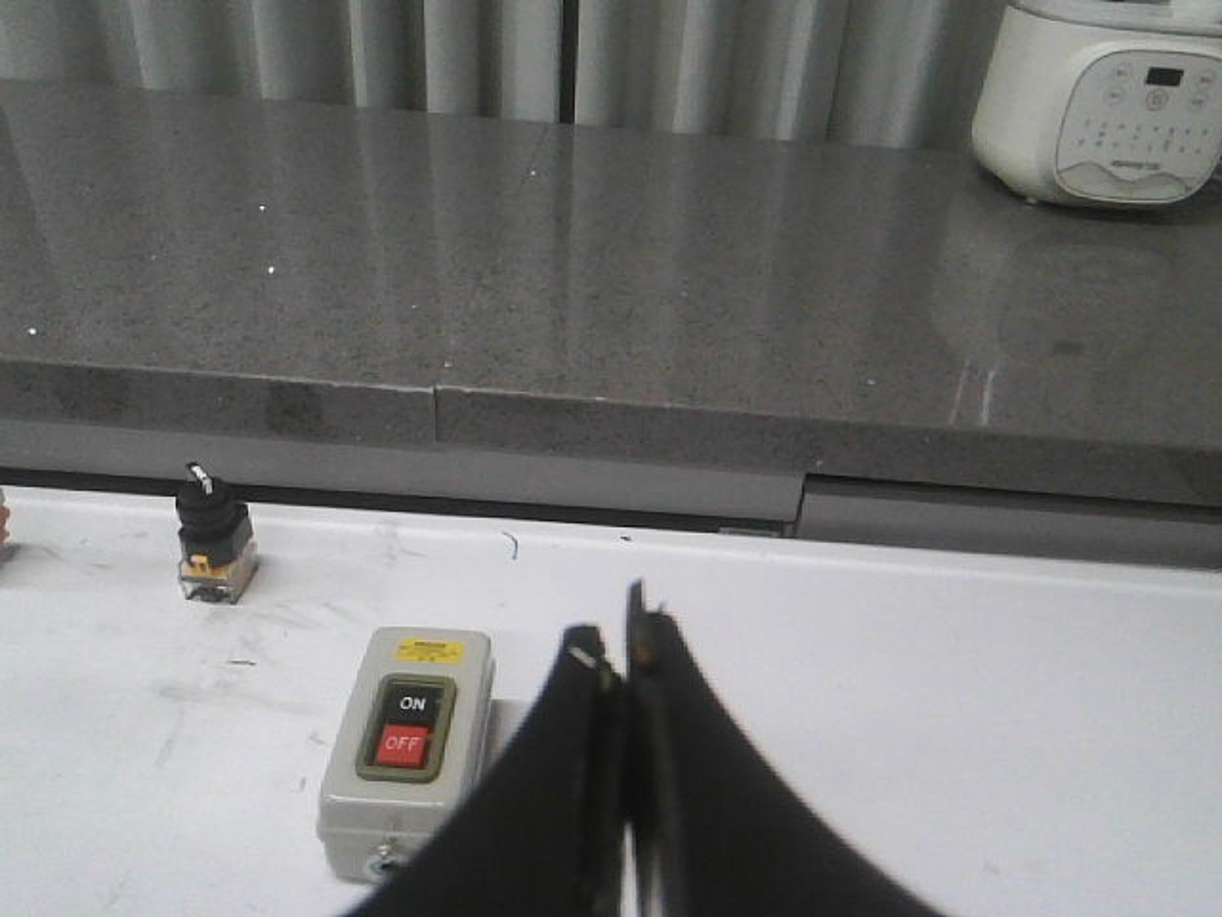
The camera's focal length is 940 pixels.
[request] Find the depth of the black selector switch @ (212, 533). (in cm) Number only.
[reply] 49.1
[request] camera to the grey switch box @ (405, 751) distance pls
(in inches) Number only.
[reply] 14.7
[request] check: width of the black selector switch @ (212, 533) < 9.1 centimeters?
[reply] Yes.
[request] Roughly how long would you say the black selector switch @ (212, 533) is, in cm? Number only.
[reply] 6.9
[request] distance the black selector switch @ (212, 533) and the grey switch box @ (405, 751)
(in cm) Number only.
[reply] 18.7
